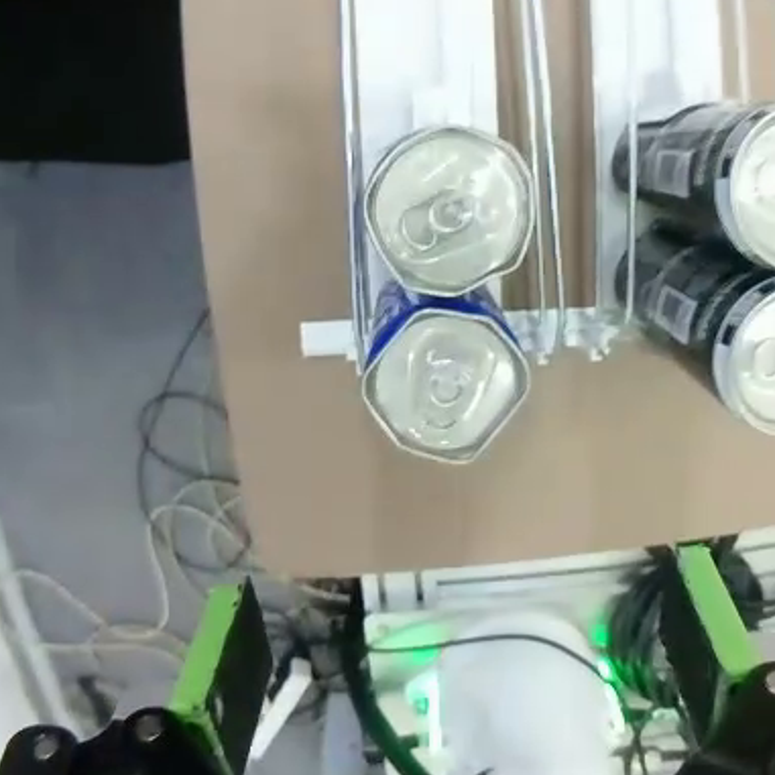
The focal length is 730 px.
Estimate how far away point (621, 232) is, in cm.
35.4
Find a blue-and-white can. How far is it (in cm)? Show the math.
Position in the image: (444, 379)
Opposite edges: (439, 461), (454, 297)
Apparent size = √((454 - 439)² + (461 - 297)²) = 165 px
Physical size ≈ 5.3 cm
Distance from the camera = focal length · physical size / apparent size = 730 · 5.3 / 165 = 23.4 cm
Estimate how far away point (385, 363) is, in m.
0.225
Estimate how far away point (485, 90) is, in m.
0.331
